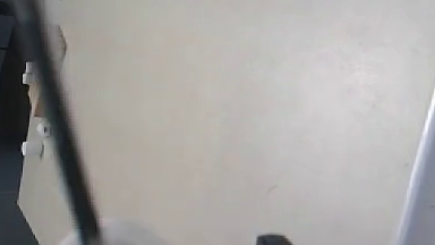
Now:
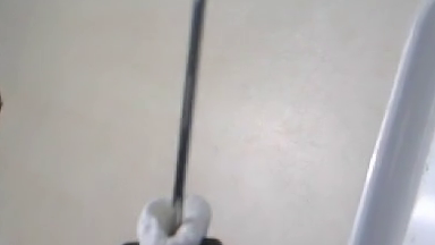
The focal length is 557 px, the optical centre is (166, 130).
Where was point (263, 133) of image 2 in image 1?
[324, 40]
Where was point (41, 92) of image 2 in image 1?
[102, 30]
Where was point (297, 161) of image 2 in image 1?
[362, 66]
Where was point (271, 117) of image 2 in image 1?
[333, 22]
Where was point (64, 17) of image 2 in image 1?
out of view
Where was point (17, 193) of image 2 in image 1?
[86, 132]
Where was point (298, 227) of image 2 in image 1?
[364, 136]
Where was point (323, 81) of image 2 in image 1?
out of view
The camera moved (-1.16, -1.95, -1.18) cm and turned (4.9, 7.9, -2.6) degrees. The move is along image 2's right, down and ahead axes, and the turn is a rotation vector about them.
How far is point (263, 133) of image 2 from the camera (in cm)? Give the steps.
Match in image 1: (324, 40)
Lens distortion: small
Corrected for the turn = (324, 40) rotated by (-4.9, -7.9, 2.6) degrees = (245, 96)
Parallax in y = 96 - 133 = -37 px
Pixels from centre = 96 - 130 = -34 px
Depth = (focal length * move down - pixels from centre * move ahead) / parallax = (557 * (-1.95) - (-34) * (-1.18)) / (-37) = (-1086.15 - 40.12) / (-37) = -1126.27 / (-37) = 30.4 cm
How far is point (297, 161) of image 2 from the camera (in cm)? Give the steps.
Match in image 1: (362, 66)
Lens distortion: small
Corrected for the turn = (362, 66) rotated by (-4.9, -7.9, 2.6) degrees = (280, 122)
Parallax in y = 122 - 161 = -39 px
Pixels from centre = 122 - 130 = -8 px
Depth = (focal length * move down - pixels from centre * move ahead) / parallax = (557 * (-1.95) - (-8) * (-1.18)) / (-39) = (-1086.15 - 9.44) / (-39) = -1095.59 / (-39) = 28.1 cm
